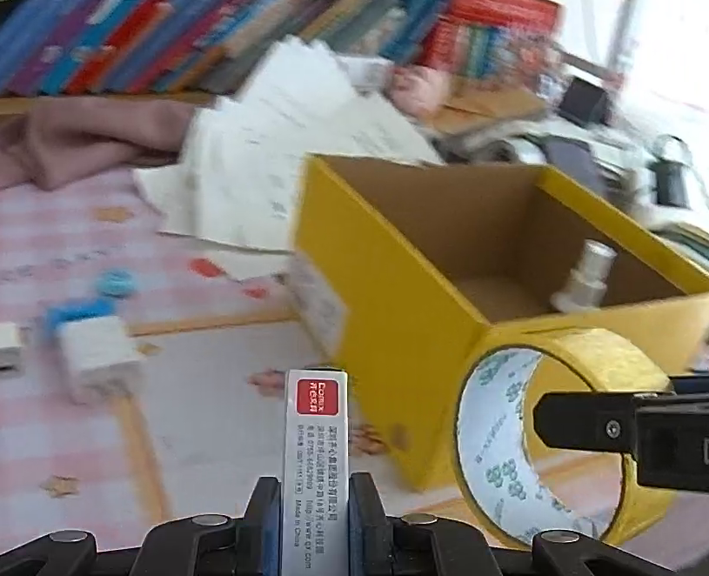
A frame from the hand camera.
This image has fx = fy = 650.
- Find the distance between point (432, 22) and the camera.
[A] 35.5 inches [B] 11.9 inches [C] 20.6 inches
- A
- What depth would a depth sensor at the camera report for point (585, 355)?
[A] 8.0 inches [B] 17.4 inches
- A
- Is point (602, 235) nearer than 50 inches to the camera or not?
[A] No [B] Yes
- B
- Less than 2.4 inches between the lens and point (326, 505)?
[A] Yes [B] No
- B
- Depth reading at point (255, 300)?
[A] 63.2 inches [B] 10.9 inches [C] 19.5 inches [D] 35.2 inches
- C
- depth check: point (356, 154) vs point (205, 383), which is farther
[A] point (356, 154) [B] point (205, 383)
- A
- Roughly how far is point (356, 154) from point (585, 355) in the actual scene?
[A] 12.5 inches [B] 23.9 inches
- B
